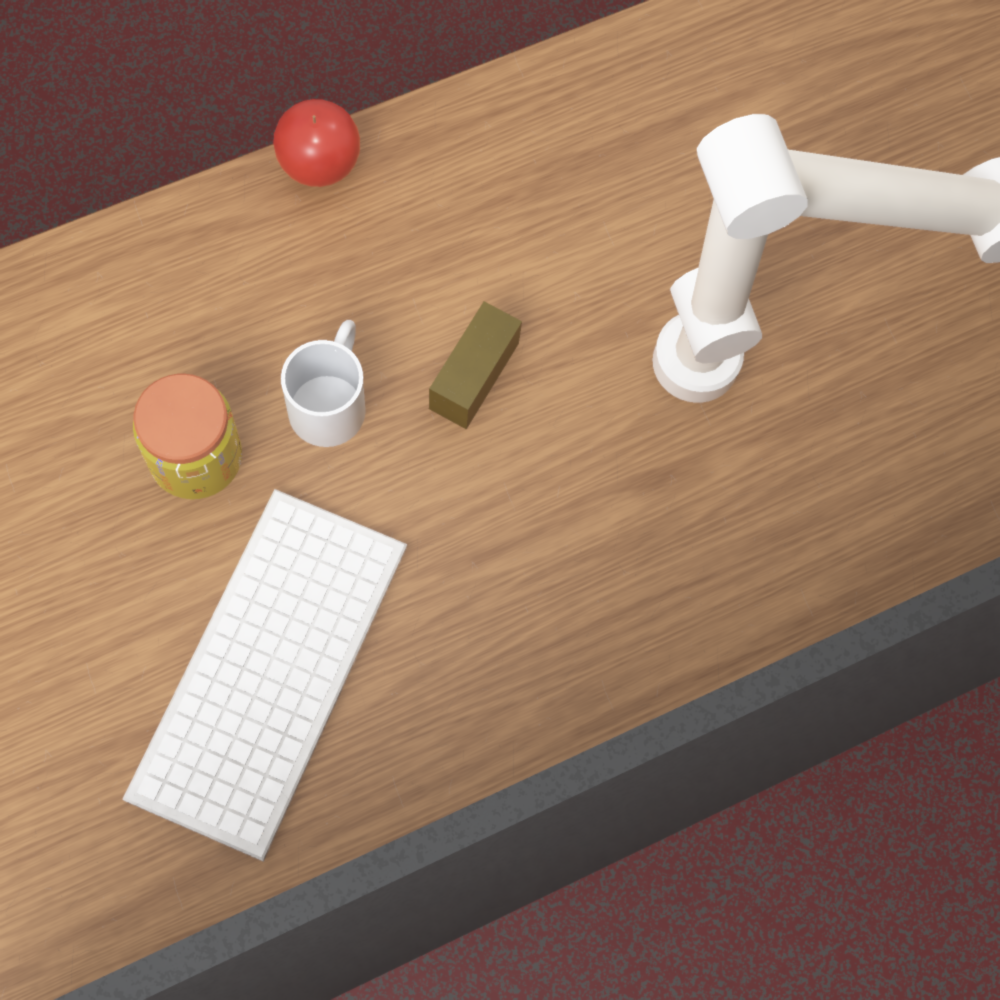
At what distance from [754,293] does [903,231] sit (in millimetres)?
165

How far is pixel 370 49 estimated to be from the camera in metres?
2.348

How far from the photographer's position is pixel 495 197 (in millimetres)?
1590

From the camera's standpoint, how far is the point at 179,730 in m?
1.400

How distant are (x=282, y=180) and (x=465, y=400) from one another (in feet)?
1.004

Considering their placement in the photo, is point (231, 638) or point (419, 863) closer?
point (419, 863)

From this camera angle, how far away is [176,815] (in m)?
1.381

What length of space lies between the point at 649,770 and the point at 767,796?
110.8 centimetres

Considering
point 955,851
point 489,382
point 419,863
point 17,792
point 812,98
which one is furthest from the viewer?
point 955,851

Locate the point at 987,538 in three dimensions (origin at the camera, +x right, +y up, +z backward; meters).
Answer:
(0.447, -0.035, -1.506)

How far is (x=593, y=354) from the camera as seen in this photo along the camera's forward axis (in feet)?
5.065

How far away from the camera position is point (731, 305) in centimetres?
136.3

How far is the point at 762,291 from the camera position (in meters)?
1.573

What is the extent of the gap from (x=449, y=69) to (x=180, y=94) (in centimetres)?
38.2

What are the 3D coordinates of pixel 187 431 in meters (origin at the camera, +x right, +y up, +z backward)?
(-0.264, 0.058, -1.389)

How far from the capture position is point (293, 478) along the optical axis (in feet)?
4.895

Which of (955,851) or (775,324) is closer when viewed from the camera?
(775,324)
